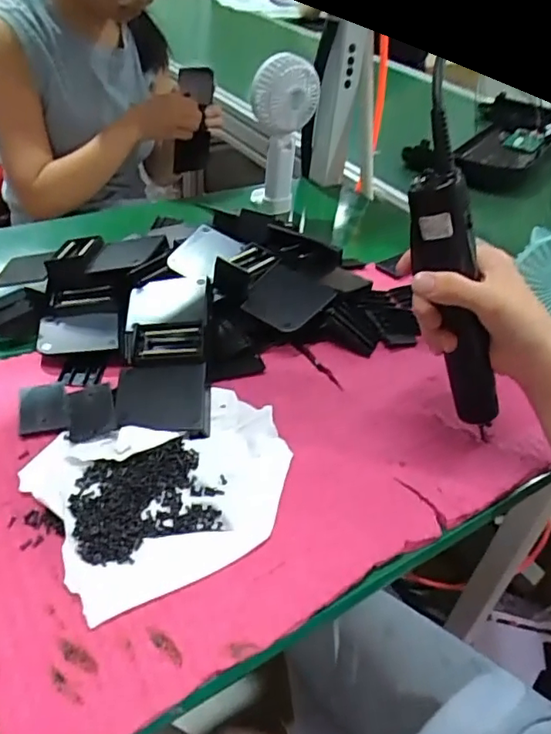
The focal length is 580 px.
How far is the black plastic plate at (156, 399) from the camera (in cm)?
46.5
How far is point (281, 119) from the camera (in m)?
0.707
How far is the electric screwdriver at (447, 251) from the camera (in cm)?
41.5
